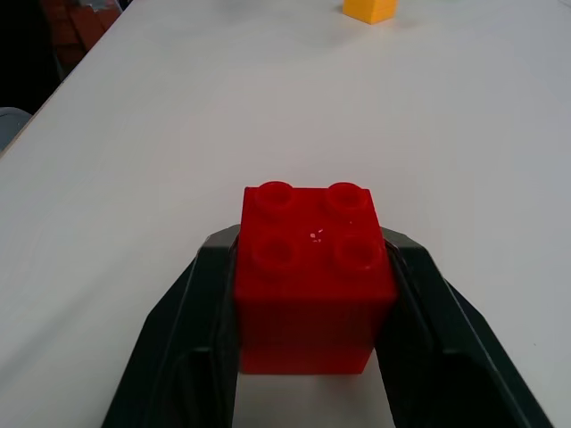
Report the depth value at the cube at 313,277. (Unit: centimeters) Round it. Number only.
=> 7
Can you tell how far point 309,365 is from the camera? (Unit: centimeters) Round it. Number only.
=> 8
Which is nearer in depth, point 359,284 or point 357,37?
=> point 359,284
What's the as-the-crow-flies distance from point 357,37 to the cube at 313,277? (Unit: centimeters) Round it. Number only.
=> 24
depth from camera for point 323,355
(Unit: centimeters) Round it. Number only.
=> 8
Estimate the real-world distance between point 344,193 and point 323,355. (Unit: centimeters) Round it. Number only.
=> 4
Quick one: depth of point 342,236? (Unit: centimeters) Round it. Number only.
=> 7
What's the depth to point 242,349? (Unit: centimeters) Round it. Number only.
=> 8
